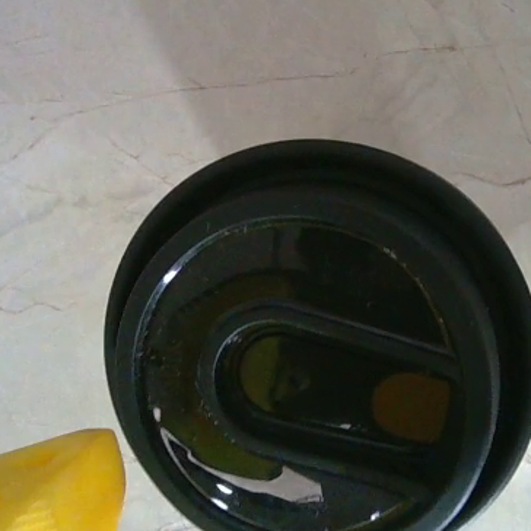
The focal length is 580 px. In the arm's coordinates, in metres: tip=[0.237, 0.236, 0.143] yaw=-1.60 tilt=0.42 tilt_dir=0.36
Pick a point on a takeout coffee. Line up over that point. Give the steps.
Takeout coffee: at (326, 358)
Going straight down, the gripper lands at: (342, 434)
Gap right in the image ≈ -0.003 m
Gap up in the image ≈ 0.014 m
Image right, in the arm's axes = (cos(yaw), sin(yaw)) = (cos(-1.60), sin(-1.60)) = (-0.029, -1.000)
Image up, in the arm's axes = (-sin(yaw), cos(yaw)) = (1.000, -0.029)
Move = gap right · image right + gap up · image up = -0.003 · (-0.029, -1.000) + 0.014 · (1.000, -0.029) = (0.014, 0.003) m
New position = tip + move = (0.237, 0.236) + (0.014, 0.003) = (0.251, 0.239) m
Distance to move = √(0.014² + 0.003²) = 0.014 m
Lined up already (within 0.02 m)? 0.014 < 0.02, so yes
